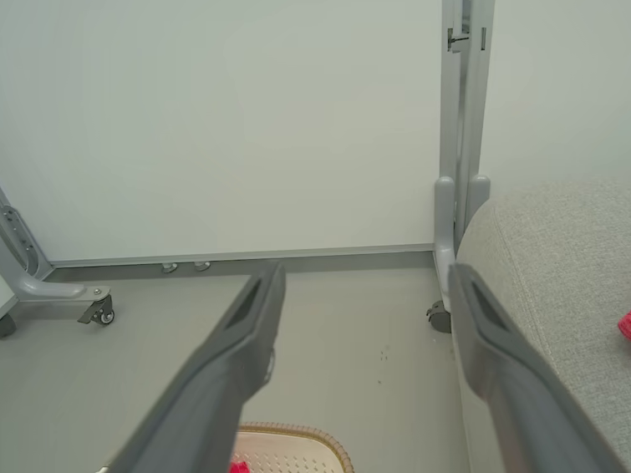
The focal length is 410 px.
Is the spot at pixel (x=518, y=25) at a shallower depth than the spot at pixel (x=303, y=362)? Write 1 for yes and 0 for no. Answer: 1
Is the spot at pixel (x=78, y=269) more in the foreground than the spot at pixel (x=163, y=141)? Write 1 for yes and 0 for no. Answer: 0
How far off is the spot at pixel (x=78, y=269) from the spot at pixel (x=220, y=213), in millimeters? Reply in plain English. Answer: A string stretched from the spot at pixel (x=220, y=213) to the spot at pixel (x=78, y=269) would measure 459 mm.
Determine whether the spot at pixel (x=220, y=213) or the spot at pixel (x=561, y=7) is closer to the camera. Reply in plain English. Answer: Of the spot at pixel (x=561, y=7) and the spot at pixel (x=220, y=213), the one nearer the lens is the spot at pixel (x=561, y=7).
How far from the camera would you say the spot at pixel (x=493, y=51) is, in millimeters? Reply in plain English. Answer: The distance from the camera to the spot at pixel (x=493, y=51) comes out to 661 mm.
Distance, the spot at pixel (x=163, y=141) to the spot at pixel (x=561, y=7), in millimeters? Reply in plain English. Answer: The Euclidean distance from the spot at pixel (x=163, y=141) to the spot at pixel (x=561, y=7) measures 743 mm.
